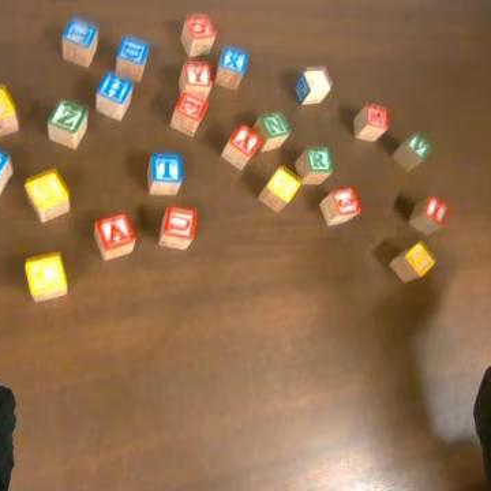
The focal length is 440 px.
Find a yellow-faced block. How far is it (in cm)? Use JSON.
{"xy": [44, 266], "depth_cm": 39.0}
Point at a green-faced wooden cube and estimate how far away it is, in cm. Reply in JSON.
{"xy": [68, 120], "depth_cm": 44.2}
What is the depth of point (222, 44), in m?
0.574
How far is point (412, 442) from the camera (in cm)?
47.3
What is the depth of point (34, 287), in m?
0.383
